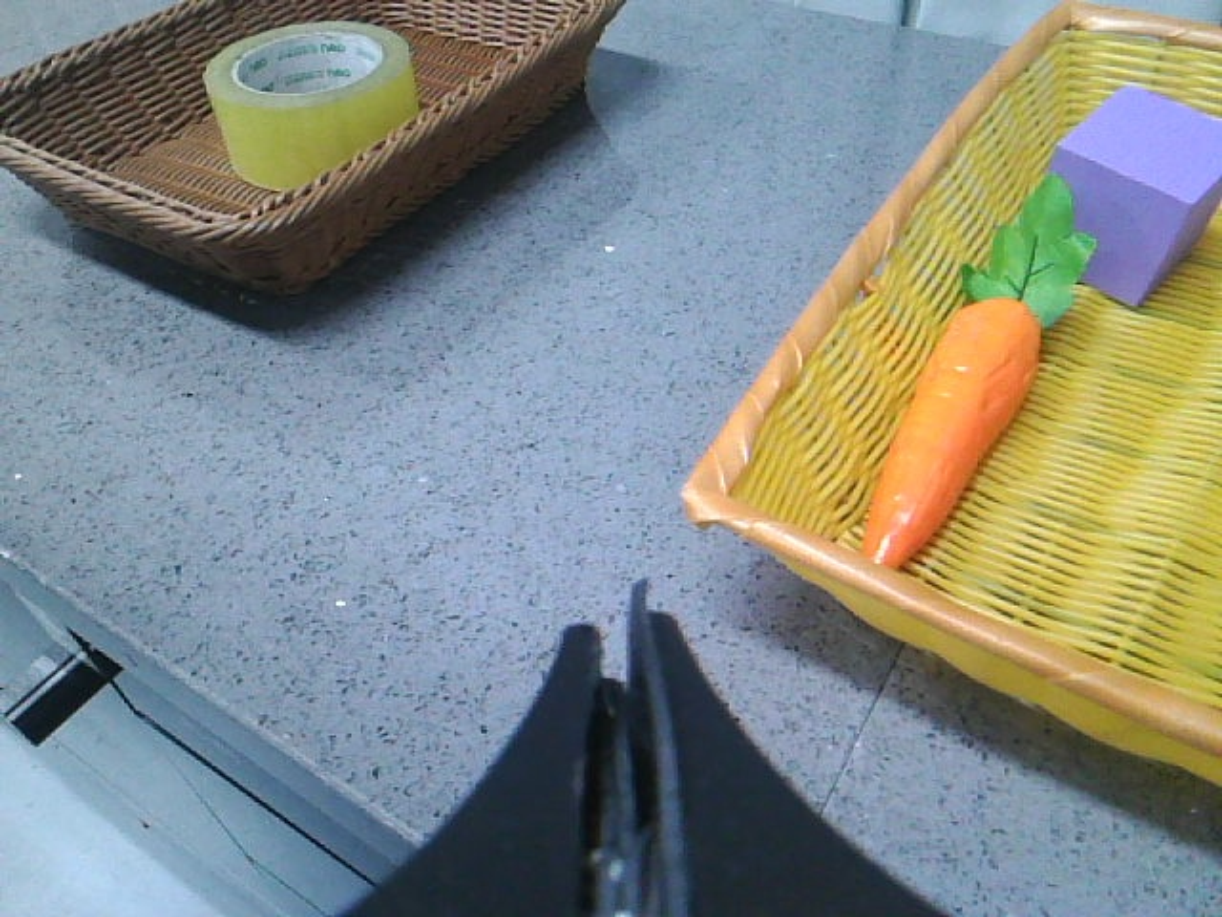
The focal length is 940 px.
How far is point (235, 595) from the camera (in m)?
0.343
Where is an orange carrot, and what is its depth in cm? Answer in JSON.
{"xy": [955, 423], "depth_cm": 33.8}
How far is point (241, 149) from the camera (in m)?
0.508
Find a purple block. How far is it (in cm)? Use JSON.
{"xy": [1140, 182], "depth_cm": 38.2}
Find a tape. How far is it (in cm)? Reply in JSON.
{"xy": [310, 100], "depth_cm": 48.2}
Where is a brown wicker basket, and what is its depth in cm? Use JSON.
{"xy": [461, 144], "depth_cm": 50.4}
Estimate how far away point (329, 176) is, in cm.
42.2
